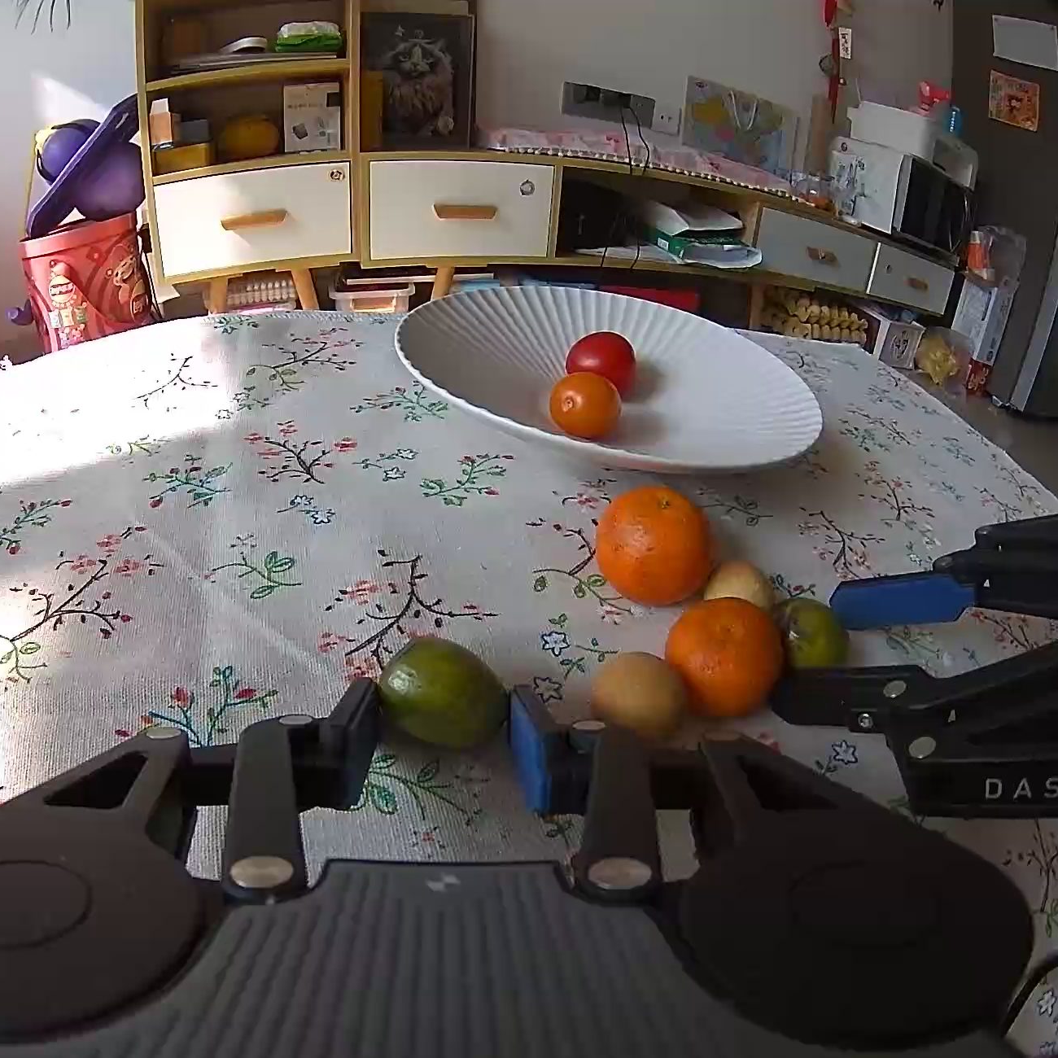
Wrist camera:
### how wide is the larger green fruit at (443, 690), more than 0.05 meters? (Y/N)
N.

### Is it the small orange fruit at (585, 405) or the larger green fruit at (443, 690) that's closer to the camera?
Of the two, the small orange fruit at (585, 405) and the larger green fruit at (443, 690), the one nearest the camera is the larger green fruit.

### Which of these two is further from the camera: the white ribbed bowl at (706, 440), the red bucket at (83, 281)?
Of the two, the white ribbed bowl at (706, 440) and the red bucket at (83, 281), the farther is the red bucket.

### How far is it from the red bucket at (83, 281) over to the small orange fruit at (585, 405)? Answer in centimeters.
The vector from the red bucket at (83, 281) to the small orange fruit at (585, 405) has a length of 108.5 centimeters.

